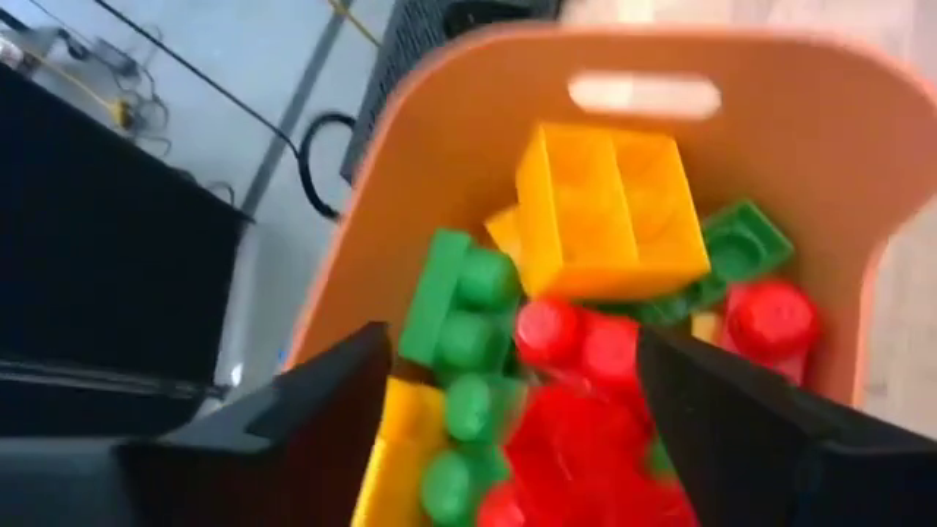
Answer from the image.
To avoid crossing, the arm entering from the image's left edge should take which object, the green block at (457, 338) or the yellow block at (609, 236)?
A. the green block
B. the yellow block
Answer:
A
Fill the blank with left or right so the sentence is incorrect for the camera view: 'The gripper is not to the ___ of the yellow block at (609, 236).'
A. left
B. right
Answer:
A
